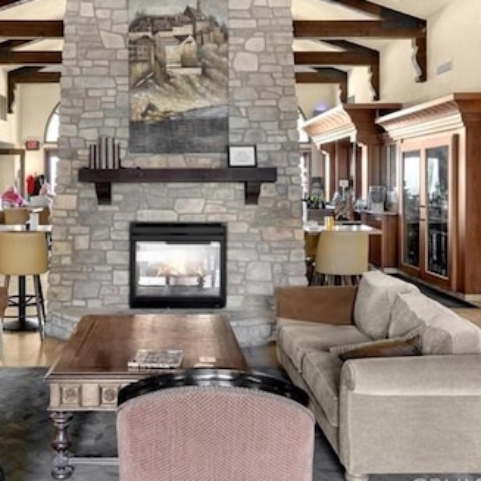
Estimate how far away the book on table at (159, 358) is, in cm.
343.9
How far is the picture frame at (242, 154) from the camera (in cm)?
623.0
